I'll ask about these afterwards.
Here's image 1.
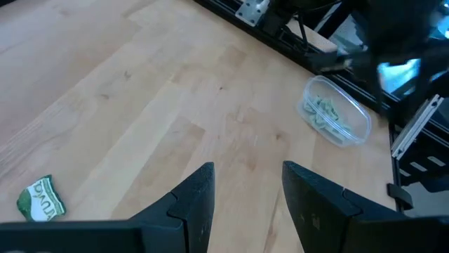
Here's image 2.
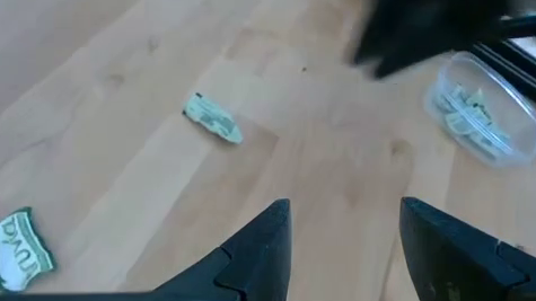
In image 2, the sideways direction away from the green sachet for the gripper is right.
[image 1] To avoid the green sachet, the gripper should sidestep right.
